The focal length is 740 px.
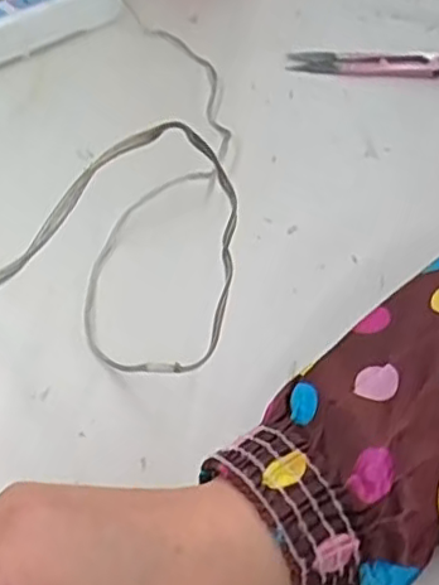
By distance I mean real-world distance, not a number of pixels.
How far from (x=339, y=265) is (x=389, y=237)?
3.5cm

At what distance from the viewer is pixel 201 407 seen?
30.8 centimetres

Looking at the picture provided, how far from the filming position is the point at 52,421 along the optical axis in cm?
30.5

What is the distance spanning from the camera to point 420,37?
551mm

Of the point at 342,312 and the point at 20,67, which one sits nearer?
the point at 342,312

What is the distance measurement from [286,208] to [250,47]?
6.63 inches

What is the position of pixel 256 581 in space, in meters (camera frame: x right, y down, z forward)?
(0.011, 0.084, 0.212)

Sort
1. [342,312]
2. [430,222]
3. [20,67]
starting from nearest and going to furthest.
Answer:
[342,312], [430,222], [20,67]

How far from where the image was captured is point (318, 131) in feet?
1.479

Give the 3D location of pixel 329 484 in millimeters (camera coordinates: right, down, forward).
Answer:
(34, 59, 227)

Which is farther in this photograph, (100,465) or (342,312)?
(342,312)

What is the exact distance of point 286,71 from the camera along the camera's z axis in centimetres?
50.0

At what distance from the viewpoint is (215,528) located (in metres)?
0.213

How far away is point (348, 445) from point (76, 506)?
0.086 metres

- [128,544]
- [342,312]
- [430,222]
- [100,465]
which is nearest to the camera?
[128,544]

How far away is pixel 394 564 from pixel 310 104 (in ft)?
1.039

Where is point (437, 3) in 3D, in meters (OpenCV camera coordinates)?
(0.165, -0.220, 0.567)

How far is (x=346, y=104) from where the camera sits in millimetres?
472

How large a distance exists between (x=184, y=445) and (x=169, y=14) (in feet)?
1.181

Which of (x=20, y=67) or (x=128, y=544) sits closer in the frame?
(x=128, y=544)

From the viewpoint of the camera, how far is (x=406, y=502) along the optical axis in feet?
0.737

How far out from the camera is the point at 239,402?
0.310m

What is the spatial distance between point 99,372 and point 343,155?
0.682 ft
